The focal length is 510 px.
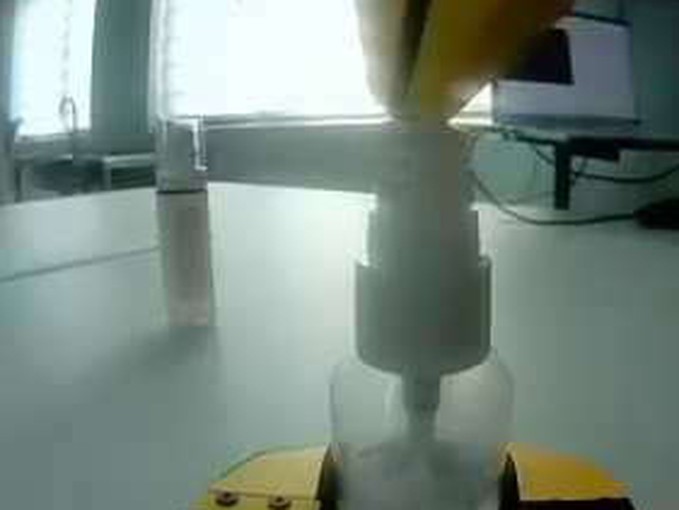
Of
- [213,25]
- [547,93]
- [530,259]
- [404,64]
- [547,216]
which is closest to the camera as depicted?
[404,64]

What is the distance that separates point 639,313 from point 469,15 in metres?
0.293

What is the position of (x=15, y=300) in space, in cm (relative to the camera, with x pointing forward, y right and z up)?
(33.6, -24.9, -3.8)

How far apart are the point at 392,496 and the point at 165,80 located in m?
2.339

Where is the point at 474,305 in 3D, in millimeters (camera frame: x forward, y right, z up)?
(75, 20, -8)

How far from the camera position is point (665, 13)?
825 millimetres

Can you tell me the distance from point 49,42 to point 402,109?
12.618 feet

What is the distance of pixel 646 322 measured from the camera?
0.893 ft

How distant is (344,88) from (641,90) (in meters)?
0.911

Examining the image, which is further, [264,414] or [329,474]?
[264,414]

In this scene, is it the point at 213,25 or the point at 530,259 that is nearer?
the point at 530,259

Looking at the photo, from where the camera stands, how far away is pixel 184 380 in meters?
0.231

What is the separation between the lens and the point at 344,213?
0.722m

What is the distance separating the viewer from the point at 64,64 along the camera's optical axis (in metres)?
2.822

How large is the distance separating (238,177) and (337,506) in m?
1.878

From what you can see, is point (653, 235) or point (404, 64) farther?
point (653, 235)

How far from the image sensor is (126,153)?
7.678ft

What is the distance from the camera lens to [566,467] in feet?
0.292

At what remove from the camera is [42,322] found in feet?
0.969

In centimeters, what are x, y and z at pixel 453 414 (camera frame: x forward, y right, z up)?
(7.8, 1.8, -2.6)

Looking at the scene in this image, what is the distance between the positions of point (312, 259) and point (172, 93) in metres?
1.917

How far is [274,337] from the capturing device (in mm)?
286

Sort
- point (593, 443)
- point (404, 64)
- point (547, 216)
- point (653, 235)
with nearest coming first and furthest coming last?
1. point (404, 64)
2. point (593, 443)
3. point (653, 235)
4. point (547, 216)
